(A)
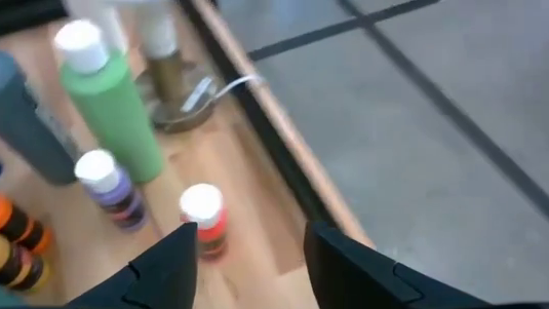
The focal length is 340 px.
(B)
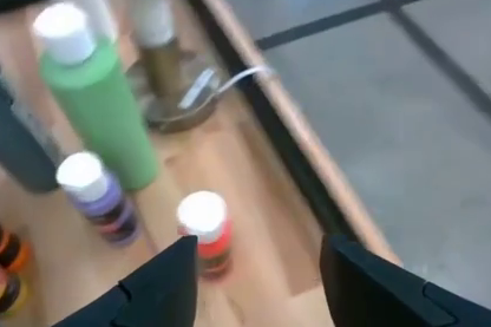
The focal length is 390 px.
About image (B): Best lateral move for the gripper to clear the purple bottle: right.
